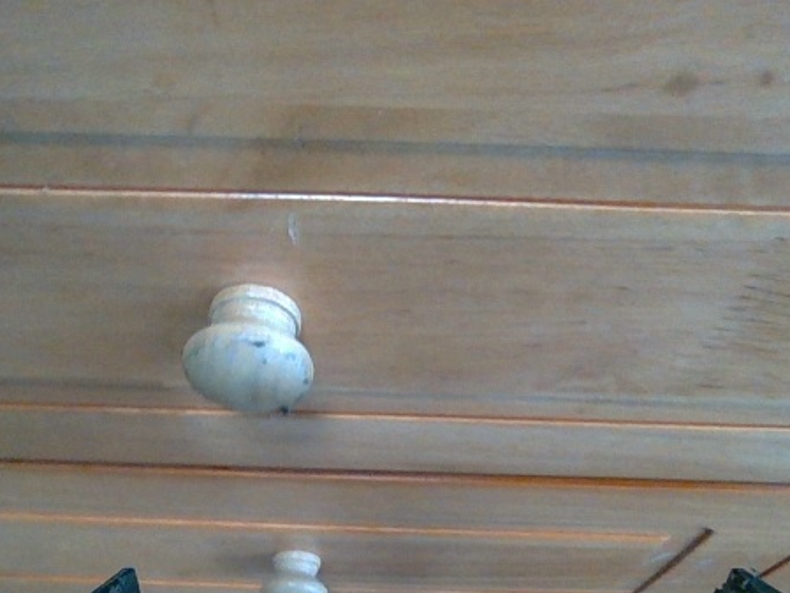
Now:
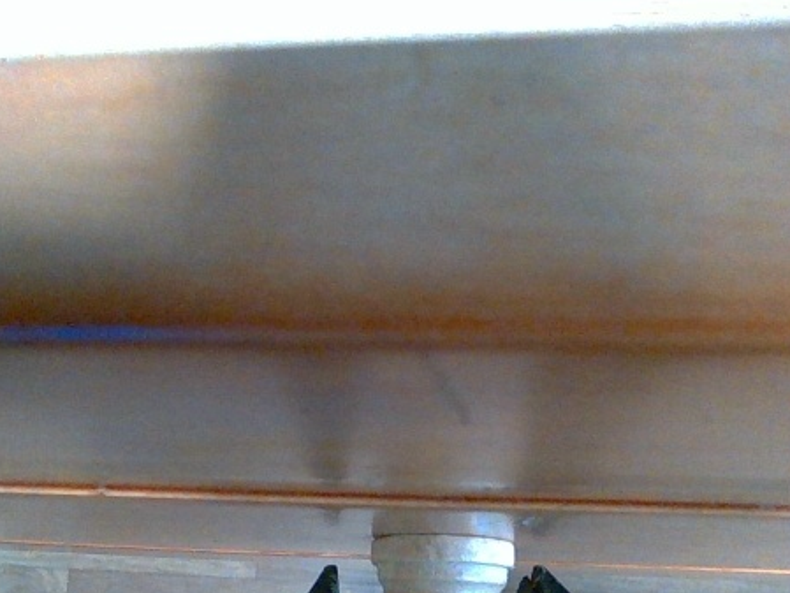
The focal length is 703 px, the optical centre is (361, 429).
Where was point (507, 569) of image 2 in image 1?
moved
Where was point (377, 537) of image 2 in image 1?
moved
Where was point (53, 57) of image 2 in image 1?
out of view
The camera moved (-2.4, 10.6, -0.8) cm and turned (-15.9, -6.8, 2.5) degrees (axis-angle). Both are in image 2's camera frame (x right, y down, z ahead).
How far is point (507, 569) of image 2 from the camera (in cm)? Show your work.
Same point in image 1: it moved, so can't triangulate
Depth by eye ≈ 8.9 cm
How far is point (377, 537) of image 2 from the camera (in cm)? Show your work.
Same point in image 1: it moved, so can't triangulate
Depth by eye ≈ 9.4 cm
